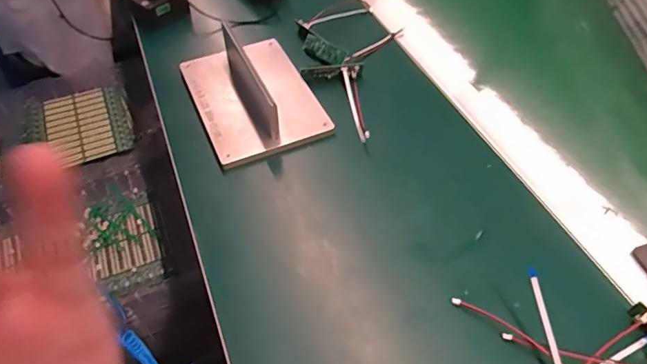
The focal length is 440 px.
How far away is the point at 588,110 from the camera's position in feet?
2.72

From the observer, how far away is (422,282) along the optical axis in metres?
0.41

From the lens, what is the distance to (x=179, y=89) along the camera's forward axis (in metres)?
0.58

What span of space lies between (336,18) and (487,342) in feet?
1.60

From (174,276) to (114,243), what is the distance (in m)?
0.13

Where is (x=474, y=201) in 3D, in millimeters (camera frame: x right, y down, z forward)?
(156, 21, 465)

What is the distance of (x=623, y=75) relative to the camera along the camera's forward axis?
0.80 m

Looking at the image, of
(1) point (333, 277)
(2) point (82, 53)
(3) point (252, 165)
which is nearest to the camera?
(1) point (333, 277)

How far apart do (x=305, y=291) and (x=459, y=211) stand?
0.592 feet

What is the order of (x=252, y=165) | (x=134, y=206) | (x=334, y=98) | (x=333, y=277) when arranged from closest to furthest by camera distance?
(x=333, y=277) < (x=252, y=165) < (x=334, y=98) < (x=134, y=206)

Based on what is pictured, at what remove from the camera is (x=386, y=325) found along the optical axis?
384 mm

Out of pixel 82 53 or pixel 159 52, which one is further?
pixel 82 53

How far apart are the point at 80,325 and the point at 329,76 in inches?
19.92

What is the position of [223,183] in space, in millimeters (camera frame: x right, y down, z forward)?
(-110, 2, 479)

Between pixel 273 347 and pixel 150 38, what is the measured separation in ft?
1.69

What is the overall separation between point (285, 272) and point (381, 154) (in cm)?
18.6

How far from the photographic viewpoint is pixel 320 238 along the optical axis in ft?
1.43

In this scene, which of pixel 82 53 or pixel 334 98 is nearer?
pixel 334 98

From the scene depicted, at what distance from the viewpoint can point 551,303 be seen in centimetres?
38.7

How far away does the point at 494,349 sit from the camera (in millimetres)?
370

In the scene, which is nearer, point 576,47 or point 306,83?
point 306,83

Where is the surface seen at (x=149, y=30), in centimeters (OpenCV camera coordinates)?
(-26.6, -23.0, 66.7)

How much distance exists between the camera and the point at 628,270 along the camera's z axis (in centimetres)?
41.7
